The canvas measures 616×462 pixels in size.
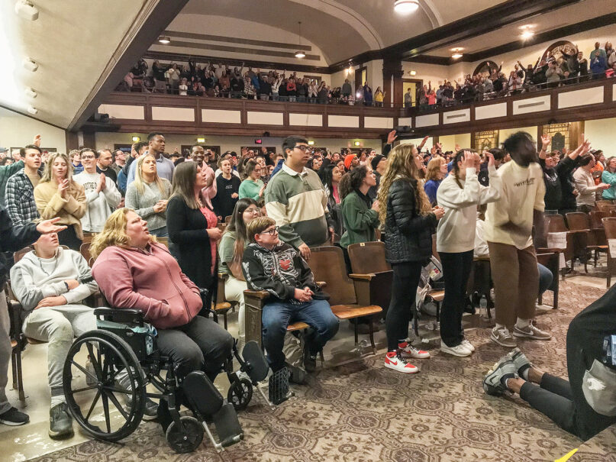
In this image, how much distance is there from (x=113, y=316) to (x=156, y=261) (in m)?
0.36

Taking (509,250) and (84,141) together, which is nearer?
(509,250)

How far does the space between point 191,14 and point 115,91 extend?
5.53 m

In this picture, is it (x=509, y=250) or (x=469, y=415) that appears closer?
(x=469, y=415)

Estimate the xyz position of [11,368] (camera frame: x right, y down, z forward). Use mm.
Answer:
(-2165, 1002, 3445)

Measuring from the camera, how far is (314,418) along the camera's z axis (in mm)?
2576

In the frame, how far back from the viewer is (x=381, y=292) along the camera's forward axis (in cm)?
369

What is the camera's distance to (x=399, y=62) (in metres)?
16.2

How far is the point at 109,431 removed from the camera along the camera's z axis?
233cm

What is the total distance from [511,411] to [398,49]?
47.8 ft

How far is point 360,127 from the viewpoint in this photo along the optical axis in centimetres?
1558

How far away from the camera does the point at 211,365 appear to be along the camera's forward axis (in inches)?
102

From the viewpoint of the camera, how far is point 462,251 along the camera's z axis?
3.26 m

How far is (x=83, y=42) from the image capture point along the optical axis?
4.63m

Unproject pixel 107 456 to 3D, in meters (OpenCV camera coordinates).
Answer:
(-0.95, 1.07, 2.24)

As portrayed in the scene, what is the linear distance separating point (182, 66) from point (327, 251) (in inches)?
490

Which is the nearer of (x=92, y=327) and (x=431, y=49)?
(x=92, y=327)

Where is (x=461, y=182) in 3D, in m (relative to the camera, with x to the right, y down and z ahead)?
(1.10, -0.35, 3.39)

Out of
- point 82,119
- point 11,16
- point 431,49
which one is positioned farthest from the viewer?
point 431,49

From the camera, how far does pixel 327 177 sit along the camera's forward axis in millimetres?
6035

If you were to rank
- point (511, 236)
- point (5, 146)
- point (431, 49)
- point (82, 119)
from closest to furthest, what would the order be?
point (511, 236), point (82, 119), point (5, 146), point (431, 49)

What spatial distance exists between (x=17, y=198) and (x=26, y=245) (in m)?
1.46

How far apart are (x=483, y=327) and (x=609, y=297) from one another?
2.34 meters
